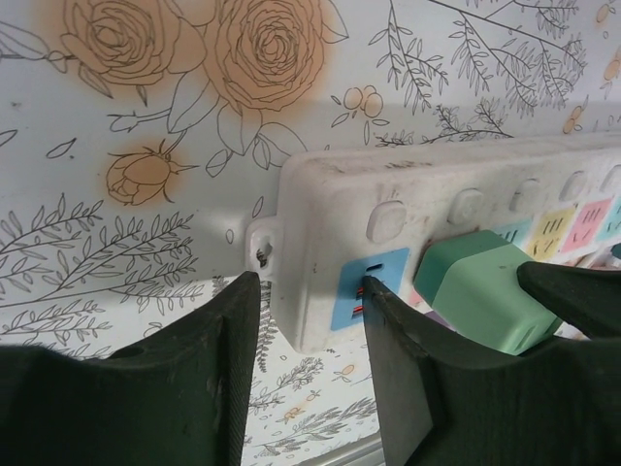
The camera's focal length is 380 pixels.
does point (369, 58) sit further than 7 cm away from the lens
yes

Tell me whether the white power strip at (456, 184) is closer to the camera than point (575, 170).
yes

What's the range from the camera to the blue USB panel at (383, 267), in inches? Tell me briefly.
The distance from the camera to the blue USB panel at (383, 267) is 5.8 in.

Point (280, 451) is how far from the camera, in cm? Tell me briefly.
From the lens, point (280, 451) is about 24.5 cm away.

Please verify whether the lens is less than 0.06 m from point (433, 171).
no

